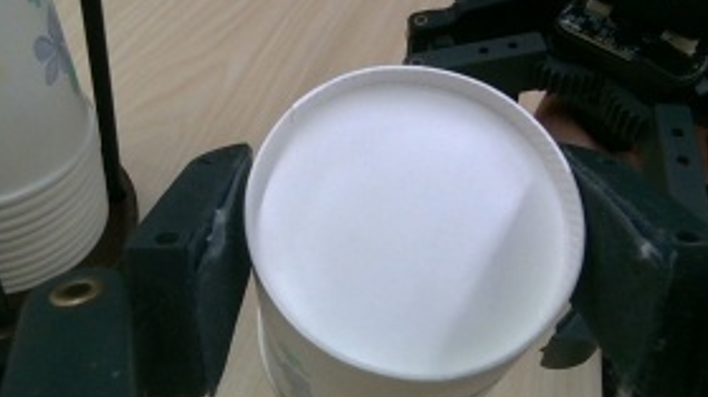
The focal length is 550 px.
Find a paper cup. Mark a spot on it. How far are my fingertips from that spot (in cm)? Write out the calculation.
Where the fingertips would meet: pixel (396, 185), depth ≈ 11.4 cm
Paper cup: pixel (413, 213), depth ≈ 8.6 cm
Ahead = object depth − fingertip depth = 8.6 − 11.4 = -2.8 cm
Right of the fingertips ≈ 0.0 cm
Down from the fingertips ≈ 0.3 cm
Distance = √(ahead² + right² + down²) = √((-2.8)² + 0.0² + 0.3²) = 2.8 cm
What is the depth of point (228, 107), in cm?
31.3
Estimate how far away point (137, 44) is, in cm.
33.5
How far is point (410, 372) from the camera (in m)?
0.07
